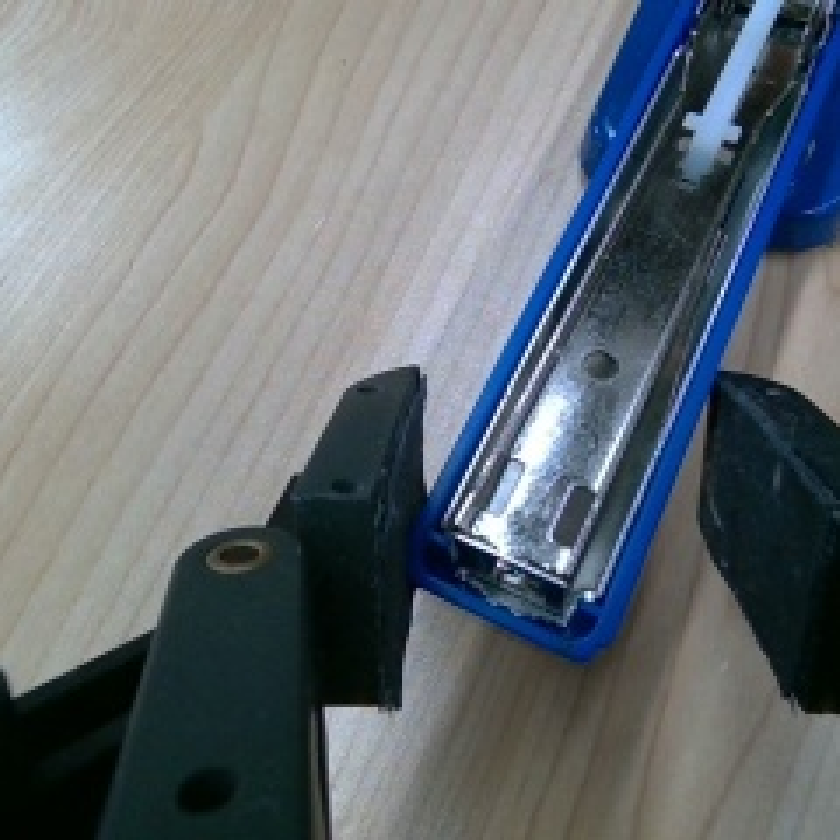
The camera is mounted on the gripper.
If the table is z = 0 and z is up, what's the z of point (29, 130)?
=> About 0 cm.
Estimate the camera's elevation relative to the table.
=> About 12 cm.
